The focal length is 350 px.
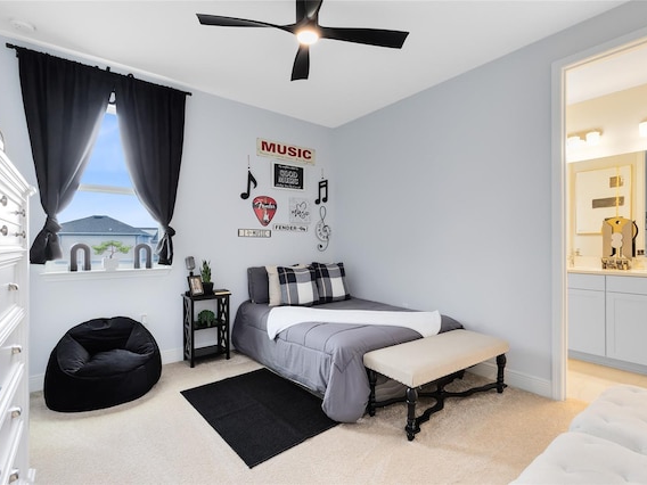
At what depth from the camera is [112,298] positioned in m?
3.17

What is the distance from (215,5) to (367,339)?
8.33 ft

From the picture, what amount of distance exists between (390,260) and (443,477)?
245 cm

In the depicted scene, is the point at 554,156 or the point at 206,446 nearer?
the point at 206,446

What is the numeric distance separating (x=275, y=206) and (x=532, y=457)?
332 cm

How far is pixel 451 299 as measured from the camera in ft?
11.0

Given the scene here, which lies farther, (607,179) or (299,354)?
(607,179)

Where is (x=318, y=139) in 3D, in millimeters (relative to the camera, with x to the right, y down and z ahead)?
(-65, -1380, 4646)

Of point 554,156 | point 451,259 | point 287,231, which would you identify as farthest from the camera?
point 287,231

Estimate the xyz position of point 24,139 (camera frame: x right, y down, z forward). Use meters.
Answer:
(-2.37, -0.82, 2.79)

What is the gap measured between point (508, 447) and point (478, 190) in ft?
6.70

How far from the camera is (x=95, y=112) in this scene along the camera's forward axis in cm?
303

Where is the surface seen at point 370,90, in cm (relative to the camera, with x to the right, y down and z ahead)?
(50, -159, 362)

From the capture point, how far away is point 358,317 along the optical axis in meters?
3.12

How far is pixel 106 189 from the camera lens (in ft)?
10.6

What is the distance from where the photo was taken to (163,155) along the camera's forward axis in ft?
11.1

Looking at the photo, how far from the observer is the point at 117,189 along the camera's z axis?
3.29 m

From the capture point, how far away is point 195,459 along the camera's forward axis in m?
1.95

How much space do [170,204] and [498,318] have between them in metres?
3.21

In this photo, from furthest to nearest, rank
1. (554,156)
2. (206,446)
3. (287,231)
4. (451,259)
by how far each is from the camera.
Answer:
1. (287,231)
2. (451,259)
3. (554,156)
4. (206,446)

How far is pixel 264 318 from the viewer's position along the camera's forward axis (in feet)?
11.0

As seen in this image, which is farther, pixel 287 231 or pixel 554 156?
pixel 287 231

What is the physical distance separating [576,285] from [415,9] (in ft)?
9.81
